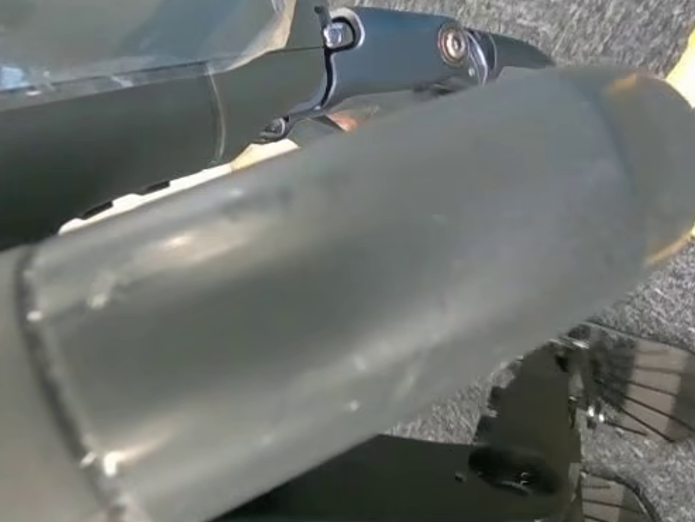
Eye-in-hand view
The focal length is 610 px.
Estimate the distance between the camera and the point at <636, 360>. A rough figure will do. -> ~66 cm.
Need depth of the point at <640, 470> from the camera. A rough figure will do. -> ~68 cm.
What's the z-distance of the point at <539, 33> from the camera? A rough figure will do. -> ~74 cm.
Give me the range from the camera to the point at <654, 412>. A rough figure will do. -> ~65 cm.
Say how far the point at <656, 381> is from the point at <640, 470>. A rough figure will do. -> ~12 cm.
